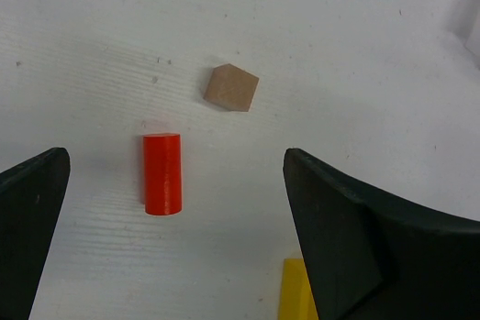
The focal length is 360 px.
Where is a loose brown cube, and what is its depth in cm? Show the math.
Position in the image: (231, 87)
Edges: (208, 79), (253, 97)
Apparent span = √((253 - 208)² + (97 - 79)²) = 48 px
True span ≈ 3.4 cm
Distance = focal length · true span / apparent span = 360 · 3.4 / 48 = 25.5 cm
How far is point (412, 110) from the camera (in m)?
0.32
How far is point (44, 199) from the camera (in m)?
0.12
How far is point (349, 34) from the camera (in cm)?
29.5
